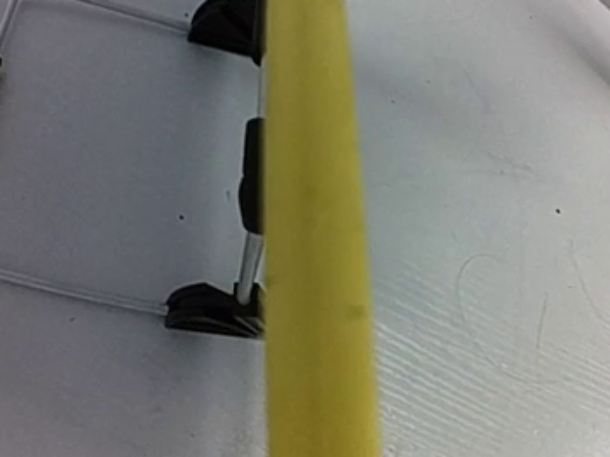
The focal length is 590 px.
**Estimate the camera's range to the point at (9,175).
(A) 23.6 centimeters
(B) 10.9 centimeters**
A

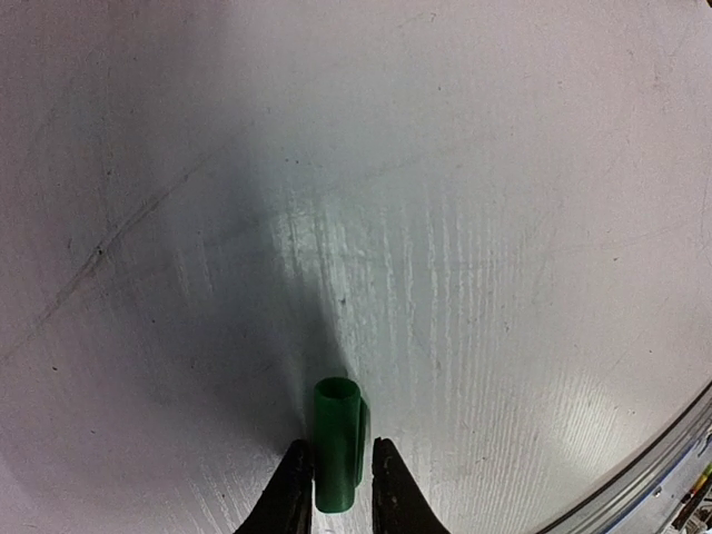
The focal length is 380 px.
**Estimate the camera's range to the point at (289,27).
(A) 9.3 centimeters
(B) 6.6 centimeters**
B

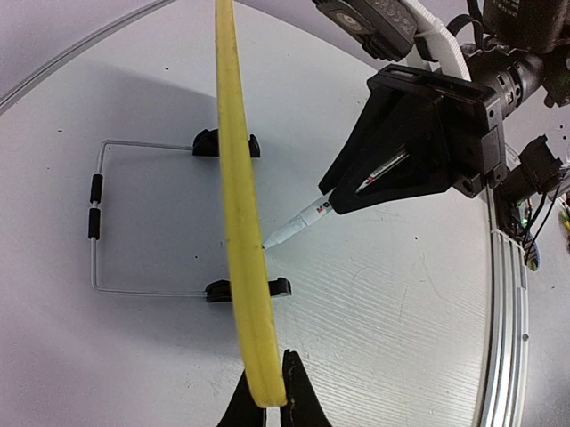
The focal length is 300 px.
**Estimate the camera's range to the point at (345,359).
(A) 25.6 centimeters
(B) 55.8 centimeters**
A

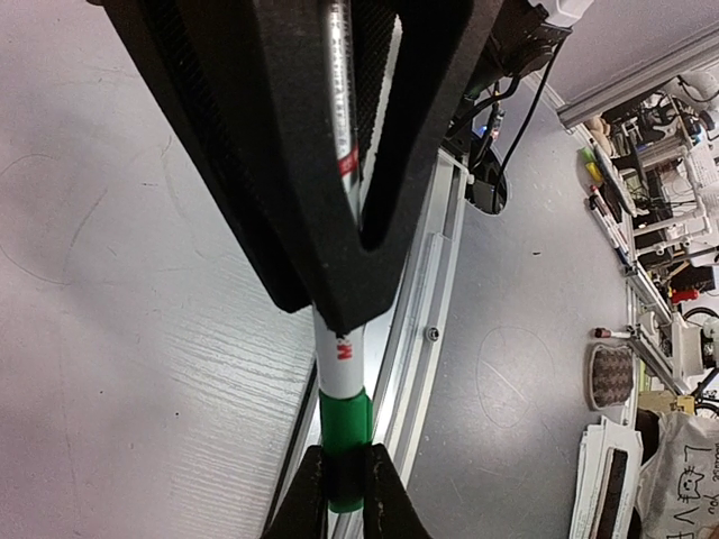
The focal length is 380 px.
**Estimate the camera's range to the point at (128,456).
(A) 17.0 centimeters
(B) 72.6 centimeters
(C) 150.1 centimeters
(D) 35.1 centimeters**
A

